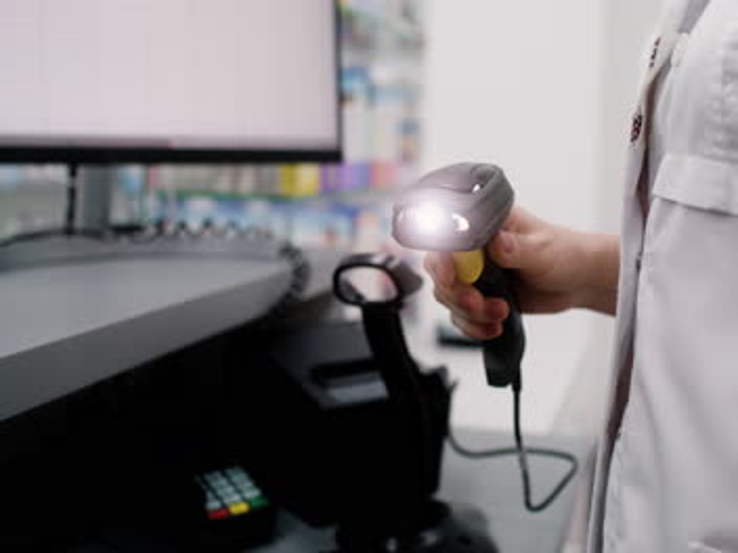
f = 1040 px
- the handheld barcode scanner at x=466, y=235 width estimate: 8.0cm.
